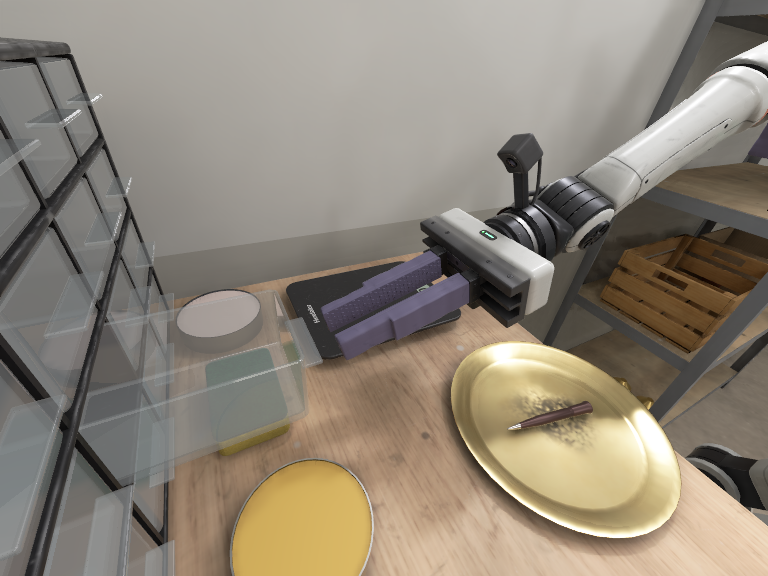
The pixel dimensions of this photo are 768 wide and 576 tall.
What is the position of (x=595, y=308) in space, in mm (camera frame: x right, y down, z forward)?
(763, 74, 1185)

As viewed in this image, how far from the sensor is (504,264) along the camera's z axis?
10.55 inches

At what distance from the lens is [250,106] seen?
18.95 inches

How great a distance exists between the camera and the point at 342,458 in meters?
0.306

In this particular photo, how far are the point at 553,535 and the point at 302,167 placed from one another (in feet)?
1.884

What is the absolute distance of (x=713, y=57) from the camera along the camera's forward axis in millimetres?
918

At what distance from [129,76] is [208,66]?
0.305 ft

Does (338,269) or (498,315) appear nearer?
(498,315)

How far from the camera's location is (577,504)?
0.286 meters

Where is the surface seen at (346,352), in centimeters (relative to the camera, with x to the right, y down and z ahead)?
(-3.0, 5.1, 25.9)

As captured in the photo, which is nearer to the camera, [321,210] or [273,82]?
[273,82]

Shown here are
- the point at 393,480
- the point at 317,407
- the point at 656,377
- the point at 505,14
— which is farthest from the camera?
the point at 656,377

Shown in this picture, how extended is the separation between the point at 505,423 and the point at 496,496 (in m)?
0.077

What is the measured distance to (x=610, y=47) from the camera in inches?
28.77

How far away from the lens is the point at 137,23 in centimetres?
38.7

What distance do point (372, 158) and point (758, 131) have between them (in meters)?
1.691

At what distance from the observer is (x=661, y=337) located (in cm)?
104.3

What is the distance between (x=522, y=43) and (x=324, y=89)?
40.7 cm

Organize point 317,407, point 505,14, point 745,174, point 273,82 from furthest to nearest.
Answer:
point 745,174 → point 505,14 → point 273,82 → point 317,407

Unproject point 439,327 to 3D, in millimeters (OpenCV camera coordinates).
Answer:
(79, 56, 469)

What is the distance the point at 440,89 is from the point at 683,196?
78.5 cm

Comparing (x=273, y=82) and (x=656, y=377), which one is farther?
(x=656, y=377)

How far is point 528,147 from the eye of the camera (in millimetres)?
268
